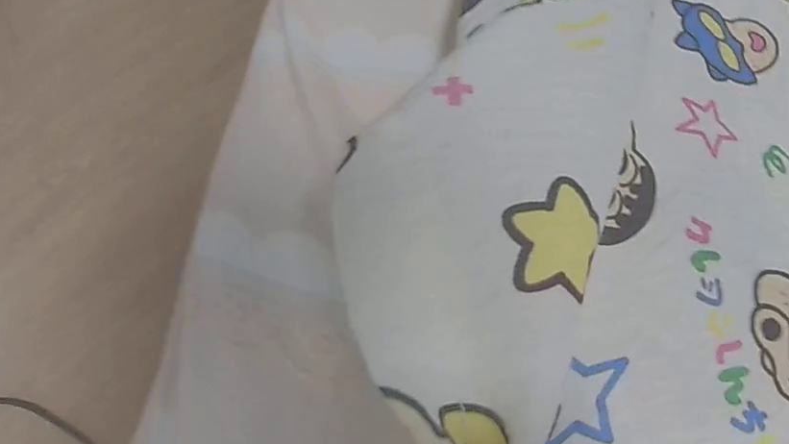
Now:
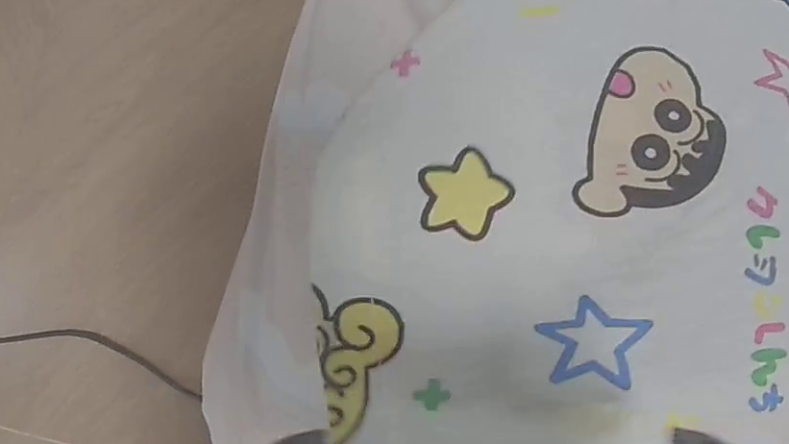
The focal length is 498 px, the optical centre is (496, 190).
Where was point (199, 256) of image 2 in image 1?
[140, 334]
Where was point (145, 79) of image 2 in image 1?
[98, 150]
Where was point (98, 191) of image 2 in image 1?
[44, 260]
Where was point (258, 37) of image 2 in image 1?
[211, 115]
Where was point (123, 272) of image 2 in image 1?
[64, 345]
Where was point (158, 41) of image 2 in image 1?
[113, 113]
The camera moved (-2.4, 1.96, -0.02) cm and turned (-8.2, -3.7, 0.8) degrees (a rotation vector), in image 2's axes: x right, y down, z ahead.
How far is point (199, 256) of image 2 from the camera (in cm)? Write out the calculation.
Match in image 1: (140, 334)
Lens distortion: too large to triangulate
Depth by eye ~ 50.5 cm
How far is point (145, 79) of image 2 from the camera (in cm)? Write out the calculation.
Match in image 1: (98, 150)
Lens distortion: too large to triangulate
Depth by eye ~ 52.7 cm
